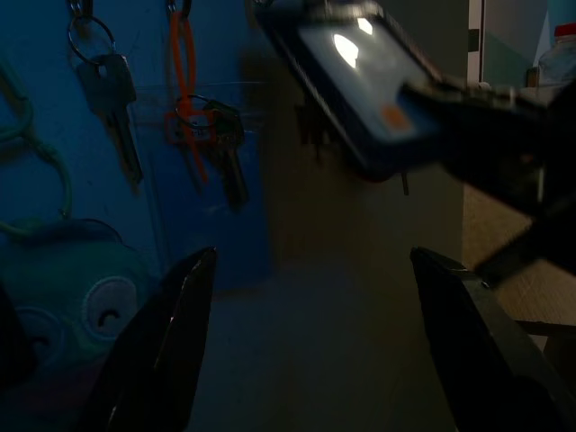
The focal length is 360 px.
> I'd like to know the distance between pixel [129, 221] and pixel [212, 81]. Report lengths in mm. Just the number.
86
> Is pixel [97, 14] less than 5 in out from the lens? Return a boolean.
False
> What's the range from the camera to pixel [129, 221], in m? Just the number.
0.180
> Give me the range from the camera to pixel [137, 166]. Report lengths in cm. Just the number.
17.8
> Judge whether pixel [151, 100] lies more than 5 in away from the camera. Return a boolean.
True
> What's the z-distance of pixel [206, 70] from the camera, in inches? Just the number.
7.5
